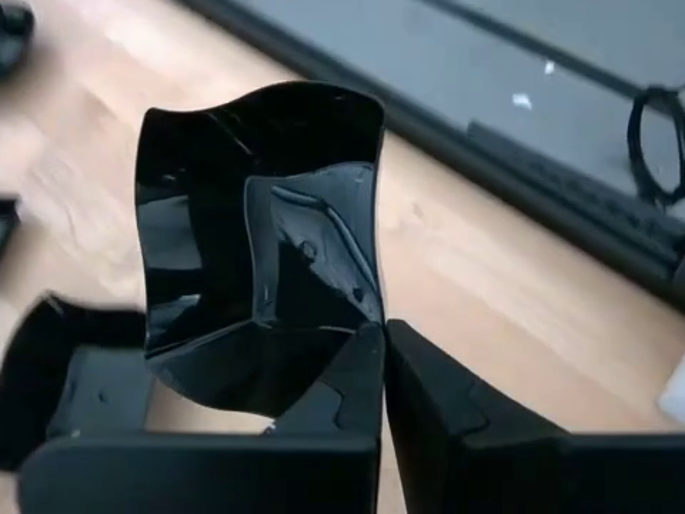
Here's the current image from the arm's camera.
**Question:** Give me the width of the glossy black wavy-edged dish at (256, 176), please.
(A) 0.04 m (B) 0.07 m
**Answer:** B

